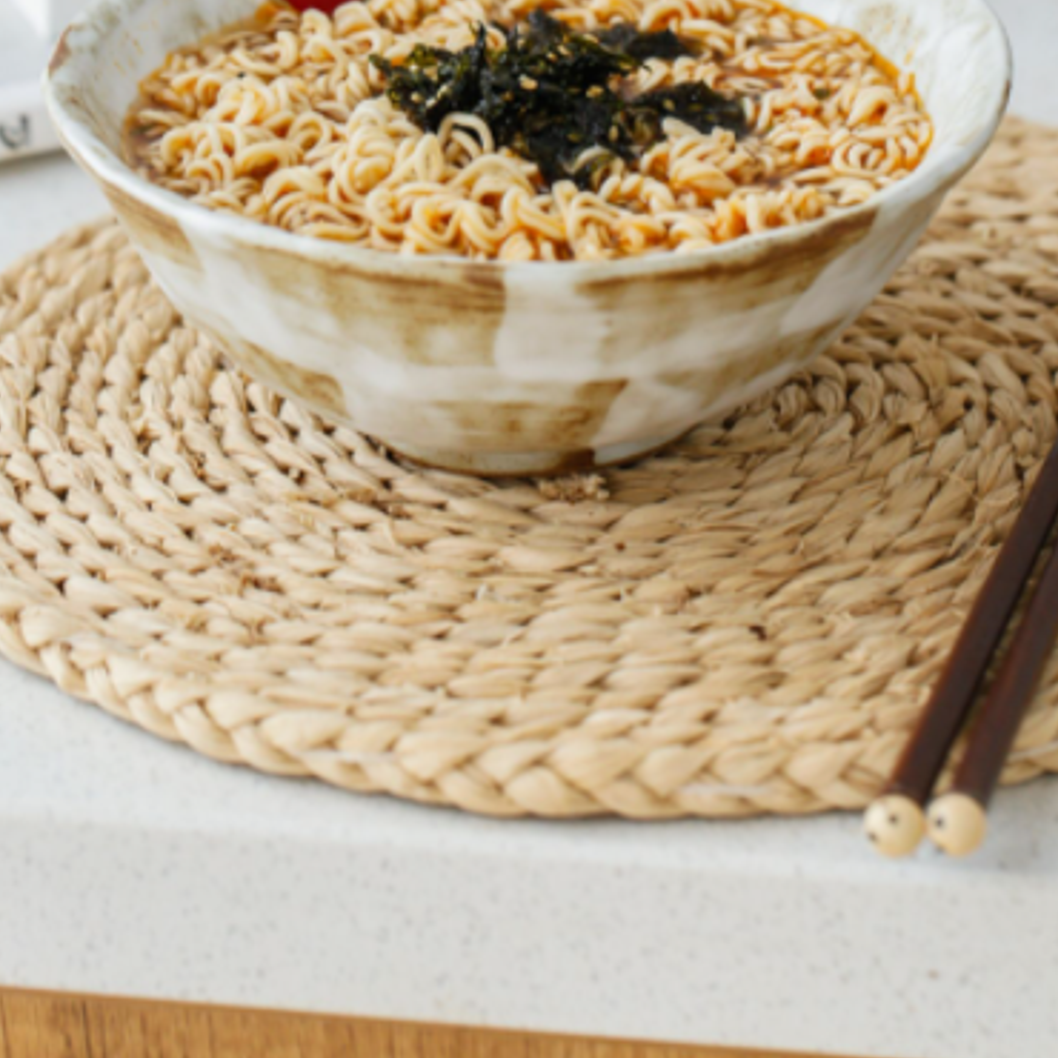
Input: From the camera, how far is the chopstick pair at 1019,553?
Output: Maybe 25.8 inches.
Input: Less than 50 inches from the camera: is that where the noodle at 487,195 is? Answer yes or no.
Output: yes
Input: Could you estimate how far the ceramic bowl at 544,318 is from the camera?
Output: Around 25.3 inches.
